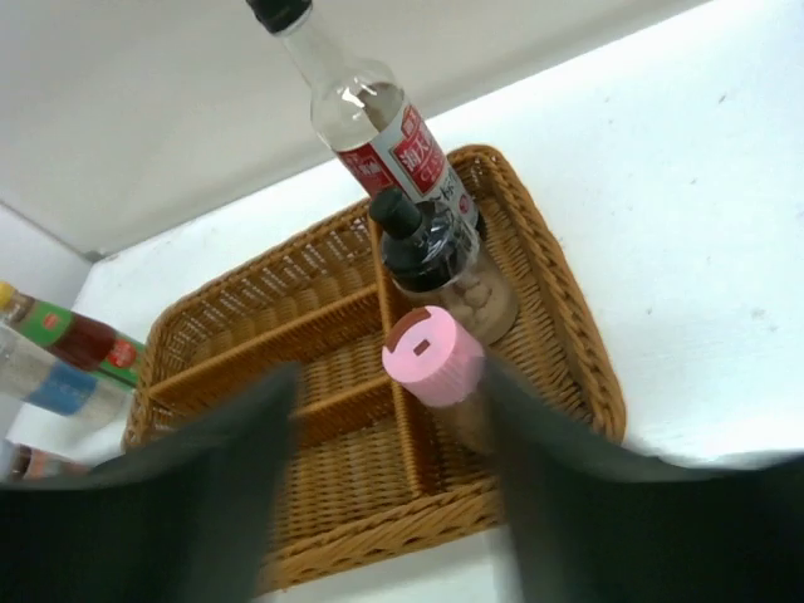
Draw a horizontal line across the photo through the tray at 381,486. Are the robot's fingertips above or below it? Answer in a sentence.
The robot's fingertips appear above the tray at 381,486 in the photo.
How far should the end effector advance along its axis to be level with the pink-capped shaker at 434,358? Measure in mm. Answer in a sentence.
Ignoring sideways offset, the pink-capped shaker at 434,358 is ahead of the fingertips along the gripper's pointing direction by 61 millimeters.
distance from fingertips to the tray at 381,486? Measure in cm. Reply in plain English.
Straight-line range from the fingertips to the tray at 381,486: 23.3 centimeters.
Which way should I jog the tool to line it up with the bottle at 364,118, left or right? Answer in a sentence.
Horizontally, the bottle at 364,118 is offset from the gripper to the left.
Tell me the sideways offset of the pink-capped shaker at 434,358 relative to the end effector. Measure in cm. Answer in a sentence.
The lateral move that lines the hand up with the pink-capped shaker at 434,358 is 2.1 centimeters to the right.
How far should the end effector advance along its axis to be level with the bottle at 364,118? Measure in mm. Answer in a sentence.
Depth-wise, along the approach, the bottle at 364,118 lies in front of the fingers by 209 millimeters.
